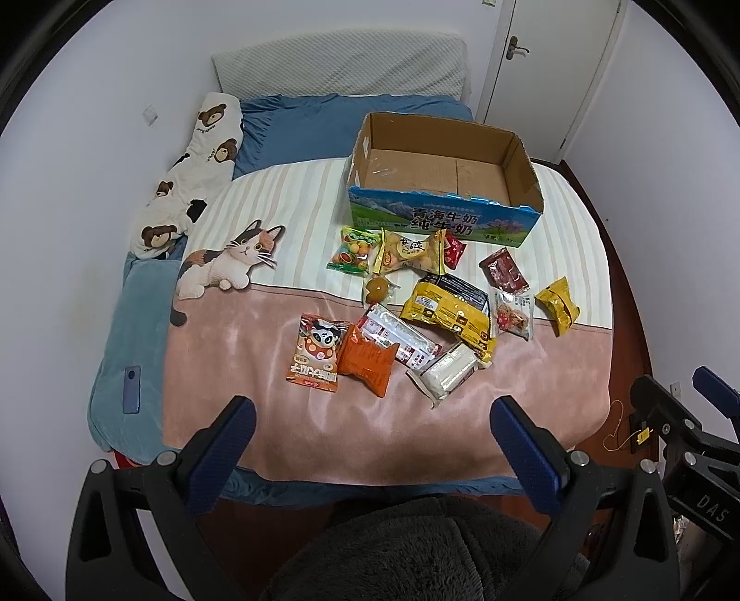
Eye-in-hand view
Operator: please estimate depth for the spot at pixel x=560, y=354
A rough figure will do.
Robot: About 42 centimetres
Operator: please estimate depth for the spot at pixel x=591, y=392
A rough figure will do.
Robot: About 40 centimetres
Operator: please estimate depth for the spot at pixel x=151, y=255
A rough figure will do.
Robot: About 71 centimetres
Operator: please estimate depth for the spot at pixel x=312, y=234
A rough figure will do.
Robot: About 48 centimetres
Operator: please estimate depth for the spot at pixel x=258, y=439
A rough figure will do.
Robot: About 38 centimetres
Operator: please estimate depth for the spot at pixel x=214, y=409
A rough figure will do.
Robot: About 38 centimetres
